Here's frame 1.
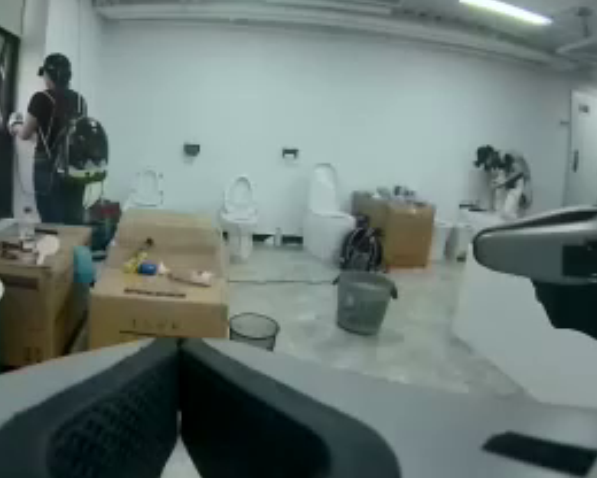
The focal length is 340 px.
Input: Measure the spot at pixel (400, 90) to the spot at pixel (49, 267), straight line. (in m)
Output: 4.23 m
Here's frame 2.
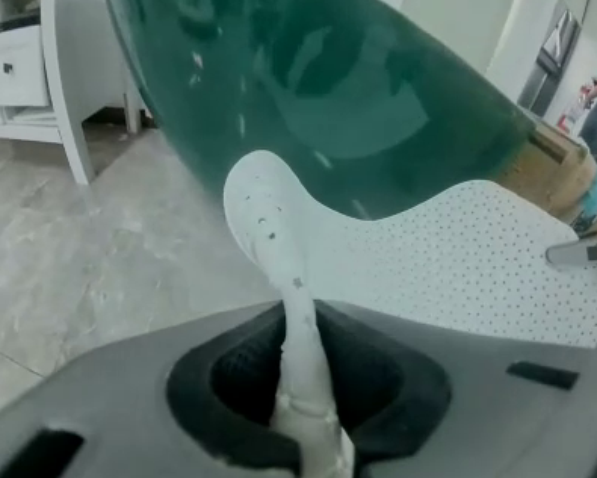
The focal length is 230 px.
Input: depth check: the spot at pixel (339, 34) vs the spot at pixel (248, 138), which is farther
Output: the spot at pixel (248, 138)
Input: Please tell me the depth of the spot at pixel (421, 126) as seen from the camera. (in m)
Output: 0.35 m
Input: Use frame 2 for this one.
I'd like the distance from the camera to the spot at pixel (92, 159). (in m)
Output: 0.67 m
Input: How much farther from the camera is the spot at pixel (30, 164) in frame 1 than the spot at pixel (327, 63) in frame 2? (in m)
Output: 1.77 m
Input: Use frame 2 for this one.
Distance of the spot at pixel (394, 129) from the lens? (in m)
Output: 0.34 m
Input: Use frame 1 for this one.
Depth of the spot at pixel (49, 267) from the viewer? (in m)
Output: 1.10 m
